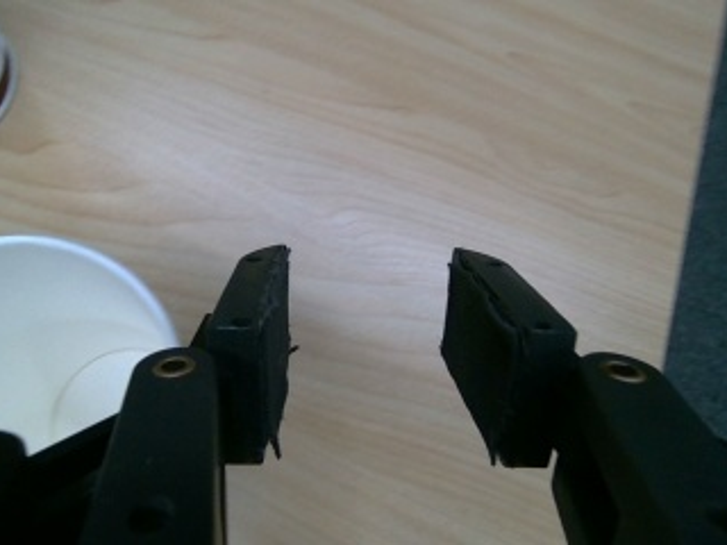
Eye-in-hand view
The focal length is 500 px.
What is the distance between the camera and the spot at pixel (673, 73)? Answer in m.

0.309m

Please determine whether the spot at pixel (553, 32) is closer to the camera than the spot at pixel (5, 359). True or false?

False

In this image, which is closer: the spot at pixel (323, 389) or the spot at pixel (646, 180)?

The spot at pixel (323, 389)

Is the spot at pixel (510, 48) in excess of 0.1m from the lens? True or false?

True

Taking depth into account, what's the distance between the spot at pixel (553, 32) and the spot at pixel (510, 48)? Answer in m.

0.032m

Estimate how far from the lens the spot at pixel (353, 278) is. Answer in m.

0.242m

